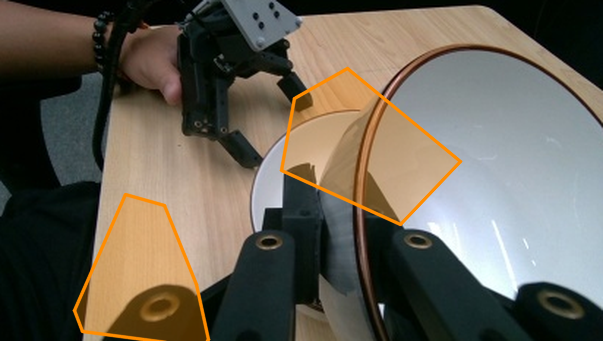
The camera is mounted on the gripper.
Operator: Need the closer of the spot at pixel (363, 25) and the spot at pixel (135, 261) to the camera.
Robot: The spot at pixel (135, 261)
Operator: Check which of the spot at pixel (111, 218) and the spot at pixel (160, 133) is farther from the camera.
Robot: The spot at pixel (160, 133)
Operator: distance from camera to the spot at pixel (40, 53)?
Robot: ~296 mm
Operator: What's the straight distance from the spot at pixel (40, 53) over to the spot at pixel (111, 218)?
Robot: ~183 mm
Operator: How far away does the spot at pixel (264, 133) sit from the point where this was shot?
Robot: ~325 mm
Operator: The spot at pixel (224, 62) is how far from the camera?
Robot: ~260 mm
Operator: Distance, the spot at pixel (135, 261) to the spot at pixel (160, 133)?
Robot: ~131 mm
